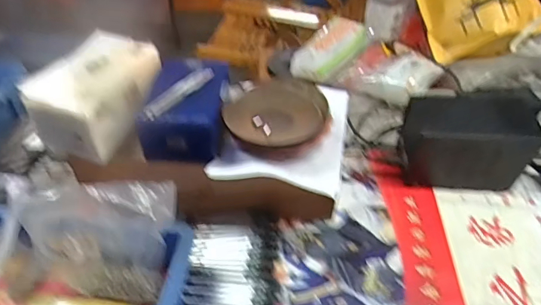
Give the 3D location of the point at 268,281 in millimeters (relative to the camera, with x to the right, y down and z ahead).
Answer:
(-3, 150, 498)

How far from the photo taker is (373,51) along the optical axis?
0.799 meters

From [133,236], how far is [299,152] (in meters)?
0.207

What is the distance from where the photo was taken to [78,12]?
1461 millimetres

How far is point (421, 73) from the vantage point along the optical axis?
0.715 meters

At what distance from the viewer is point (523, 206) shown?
1.956 feet

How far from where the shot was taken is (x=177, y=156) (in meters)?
0.510

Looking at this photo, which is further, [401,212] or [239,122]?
[401,212]

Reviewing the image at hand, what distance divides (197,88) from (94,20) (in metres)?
1.156

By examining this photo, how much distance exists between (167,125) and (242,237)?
170mm

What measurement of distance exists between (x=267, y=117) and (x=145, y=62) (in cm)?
16.9

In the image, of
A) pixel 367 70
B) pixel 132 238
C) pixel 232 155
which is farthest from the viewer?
pixel 367 70

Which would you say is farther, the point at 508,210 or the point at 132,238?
the point at 508,210

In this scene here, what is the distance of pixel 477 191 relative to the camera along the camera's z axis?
0.614 metres

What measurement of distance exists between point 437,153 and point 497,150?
8.0 centimetres

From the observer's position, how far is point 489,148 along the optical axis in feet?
1.777

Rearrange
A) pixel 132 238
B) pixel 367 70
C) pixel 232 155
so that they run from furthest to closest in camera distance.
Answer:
pixel 367 70 → pixel 232 155 → pixel 132 238

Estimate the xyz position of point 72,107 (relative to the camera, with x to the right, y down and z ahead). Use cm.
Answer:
(-21.8, -4.9, 46.8)

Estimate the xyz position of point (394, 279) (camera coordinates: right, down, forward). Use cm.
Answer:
(14.7, 15.1, 51.2)

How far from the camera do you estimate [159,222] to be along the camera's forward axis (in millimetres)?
454

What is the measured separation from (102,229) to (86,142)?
0.371ft

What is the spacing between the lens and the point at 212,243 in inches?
21.07

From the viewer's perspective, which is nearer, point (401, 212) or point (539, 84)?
point (401, 212)
